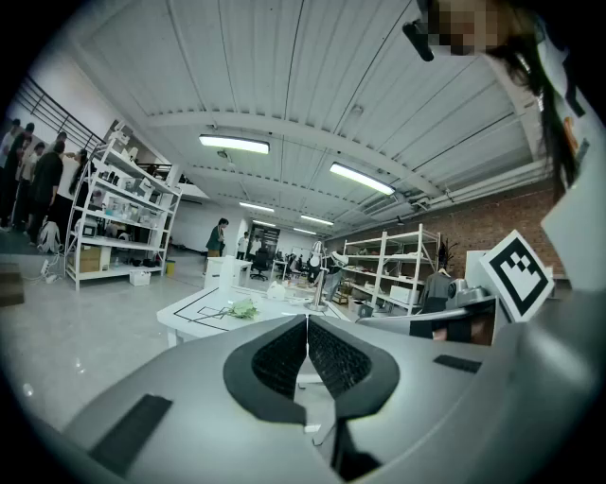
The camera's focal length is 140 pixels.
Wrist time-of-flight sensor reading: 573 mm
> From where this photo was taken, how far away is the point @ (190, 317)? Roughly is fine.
0.4 m
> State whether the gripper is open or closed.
Closed, or nearly so
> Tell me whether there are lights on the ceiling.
Yes, there are lights on the ceiling.
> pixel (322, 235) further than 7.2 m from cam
nope
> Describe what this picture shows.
A fisheye view over a gripper shows a large workshop with white shelving, a white table holding something green and leafy, and several people in the background.
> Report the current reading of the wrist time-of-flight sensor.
573 mm
